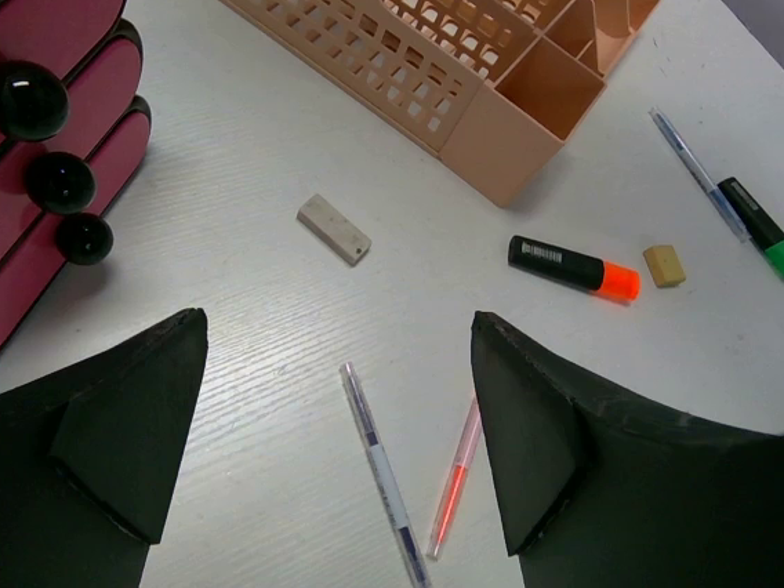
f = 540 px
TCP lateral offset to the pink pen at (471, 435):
right 8.0 cm
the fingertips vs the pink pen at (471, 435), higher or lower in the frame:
higher
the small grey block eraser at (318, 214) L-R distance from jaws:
left 2.2 cm
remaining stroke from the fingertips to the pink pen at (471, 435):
5.3 cm
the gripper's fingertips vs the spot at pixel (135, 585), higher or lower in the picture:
higher
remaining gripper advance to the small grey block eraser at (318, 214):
18.6 cm
